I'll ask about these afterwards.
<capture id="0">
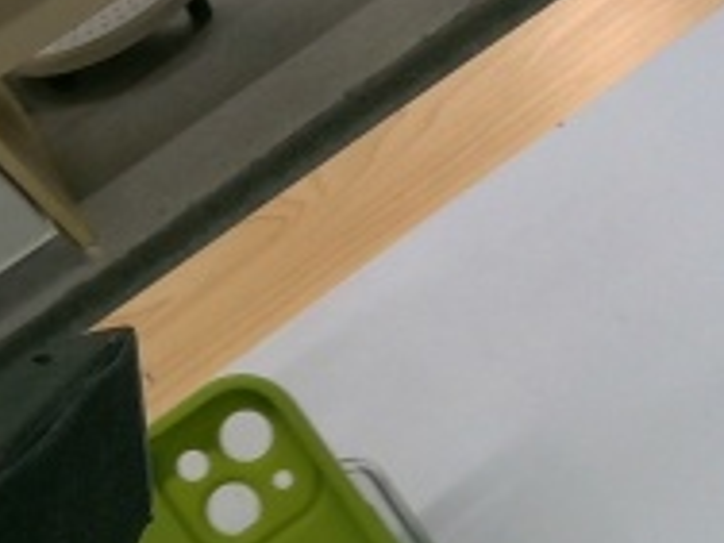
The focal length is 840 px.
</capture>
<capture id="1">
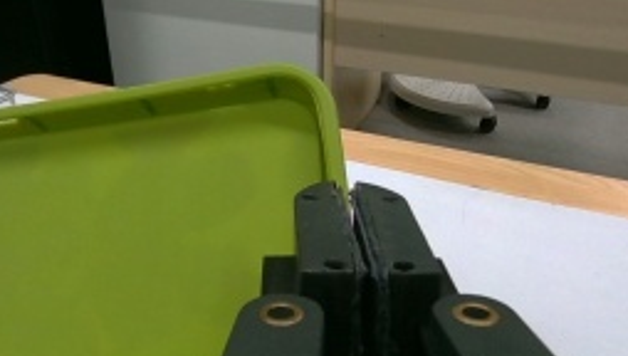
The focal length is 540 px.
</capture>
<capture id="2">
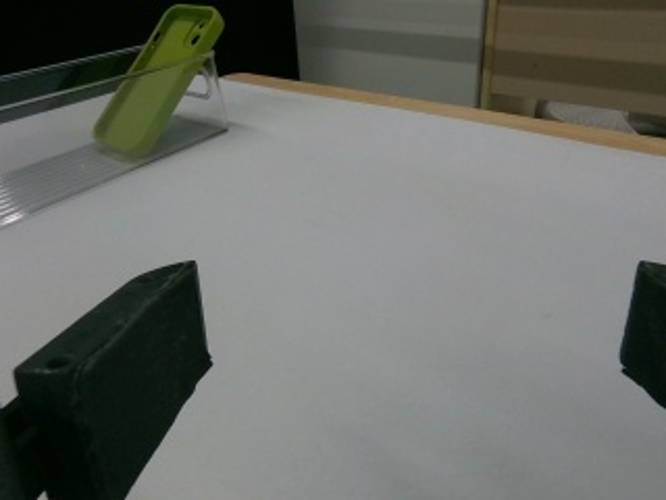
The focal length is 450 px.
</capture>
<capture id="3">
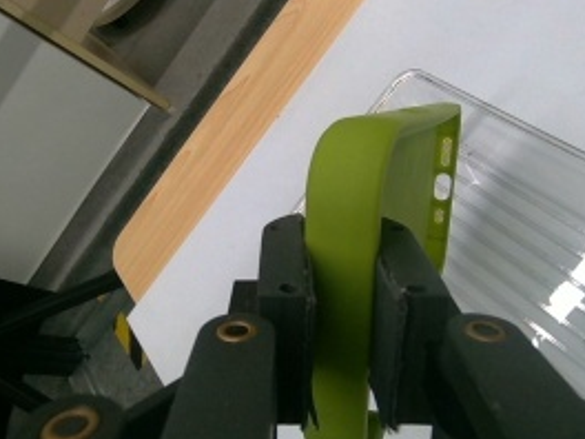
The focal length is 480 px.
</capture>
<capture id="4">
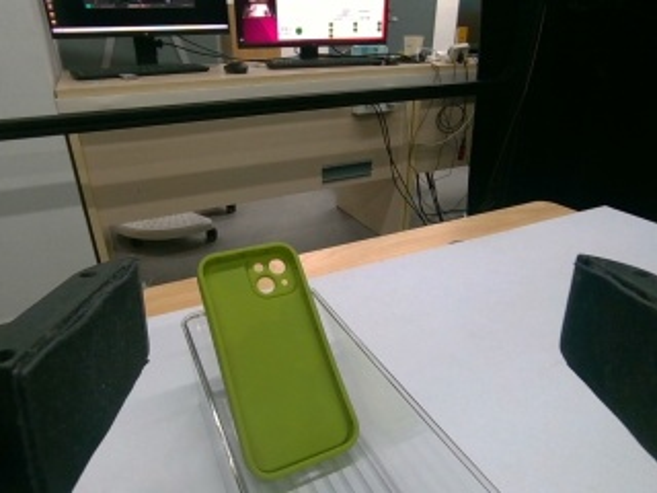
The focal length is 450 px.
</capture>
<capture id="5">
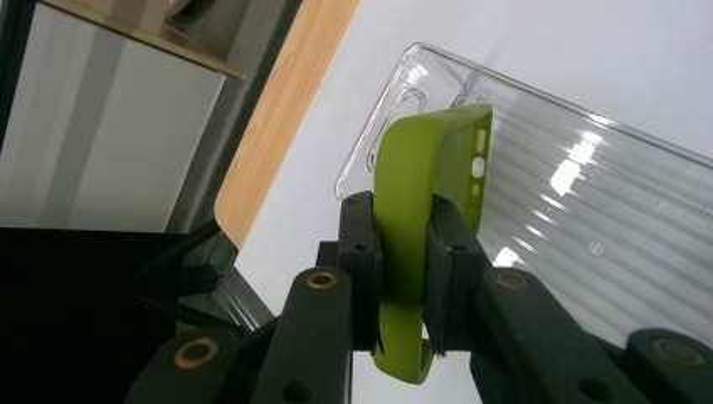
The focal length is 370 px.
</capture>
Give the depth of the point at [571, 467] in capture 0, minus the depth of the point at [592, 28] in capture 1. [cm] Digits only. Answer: -97.5
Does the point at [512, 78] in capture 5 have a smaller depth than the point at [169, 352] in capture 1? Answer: no
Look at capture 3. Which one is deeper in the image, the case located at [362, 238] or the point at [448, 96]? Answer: point at [448, 96]
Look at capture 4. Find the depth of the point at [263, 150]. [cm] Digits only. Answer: 149.4
